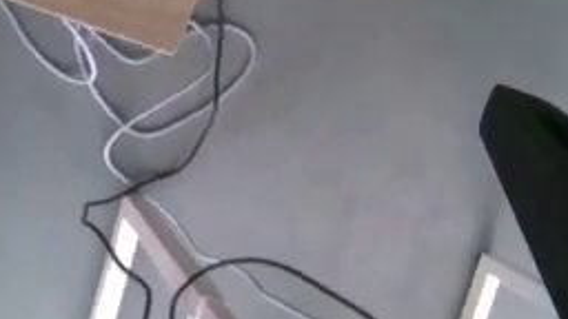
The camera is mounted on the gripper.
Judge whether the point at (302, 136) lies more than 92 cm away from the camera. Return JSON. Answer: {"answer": true}
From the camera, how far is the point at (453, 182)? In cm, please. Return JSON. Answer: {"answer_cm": 140.5}
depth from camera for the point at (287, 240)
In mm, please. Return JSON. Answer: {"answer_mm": 1286}
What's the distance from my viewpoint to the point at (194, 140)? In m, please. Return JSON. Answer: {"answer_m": 1.146}
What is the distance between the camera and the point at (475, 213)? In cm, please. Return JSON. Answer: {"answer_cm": 145.5}
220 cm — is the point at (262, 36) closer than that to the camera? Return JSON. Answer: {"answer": true}
